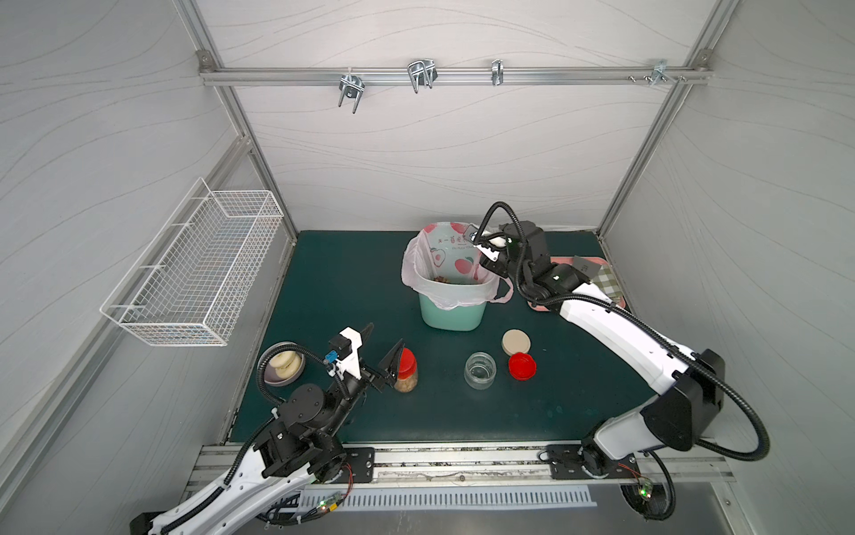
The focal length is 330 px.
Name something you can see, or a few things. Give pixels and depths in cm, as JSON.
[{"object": "beige jar lid", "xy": [515, 340], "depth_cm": 94.2}, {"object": "glass peanut jar", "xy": [480, 368], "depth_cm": 90.4}, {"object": "mint green trash bin", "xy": [469, 317], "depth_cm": 93.3}, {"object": "white wire basket", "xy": [199, 279], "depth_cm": 70.2}, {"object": "aluminium crossbar", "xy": [626, 76], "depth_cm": 81.3}]
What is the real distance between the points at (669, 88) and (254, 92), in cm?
112.2
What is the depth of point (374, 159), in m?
1.049
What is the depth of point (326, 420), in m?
0.519
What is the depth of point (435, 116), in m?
0.930
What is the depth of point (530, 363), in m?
0.899
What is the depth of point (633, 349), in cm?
46.4
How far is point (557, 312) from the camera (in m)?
0.561
